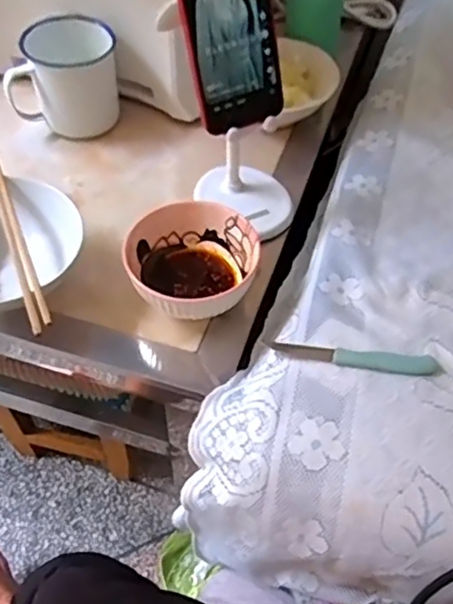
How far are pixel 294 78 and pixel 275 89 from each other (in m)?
0.187

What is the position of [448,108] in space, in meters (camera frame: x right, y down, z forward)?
(0.257, -0.217, 0.736)

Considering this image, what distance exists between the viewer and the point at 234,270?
0.568m

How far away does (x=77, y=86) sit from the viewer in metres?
0.693

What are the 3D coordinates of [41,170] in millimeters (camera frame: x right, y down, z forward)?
(-199, -137, 676)

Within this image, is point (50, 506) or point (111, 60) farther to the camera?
point (50, 506)

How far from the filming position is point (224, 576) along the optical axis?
540 millimetres

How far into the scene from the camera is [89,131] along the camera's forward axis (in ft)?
2.365

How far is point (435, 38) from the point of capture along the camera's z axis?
0.806 m

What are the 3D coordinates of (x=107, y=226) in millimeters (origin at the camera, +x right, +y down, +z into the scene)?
(-120, -73, 626)

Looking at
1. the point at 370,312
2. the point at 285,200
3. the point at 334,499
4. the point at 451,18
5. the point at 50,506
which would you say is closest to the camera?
the point at 334,499

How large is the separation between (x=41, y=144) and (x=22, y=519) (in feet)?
1.965

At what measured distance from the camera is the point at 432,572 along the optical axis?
0.417 meters

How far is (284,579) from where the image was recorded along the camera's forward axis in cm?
49.9

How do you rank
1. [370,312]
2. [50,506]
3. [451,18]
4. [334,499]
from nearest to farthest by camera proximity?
[334,499], [370,312], [451,18], [50,506]

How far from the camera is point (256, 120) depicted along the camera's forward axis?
0.567m

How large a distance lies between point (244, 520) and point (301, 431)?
0.278ft

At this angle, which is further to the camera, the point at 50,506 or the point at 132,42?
the point at 50,506

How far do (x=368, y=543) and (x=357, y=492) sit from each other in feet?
0.137

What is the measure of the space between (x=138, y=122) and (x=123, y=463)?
53.1cm

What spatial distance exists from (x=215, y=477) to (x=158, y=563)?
51.2 cm

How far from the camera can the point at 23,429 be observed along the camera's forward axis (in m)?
0.930

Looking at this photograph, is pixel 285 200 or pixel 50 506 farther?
pixel 50 506
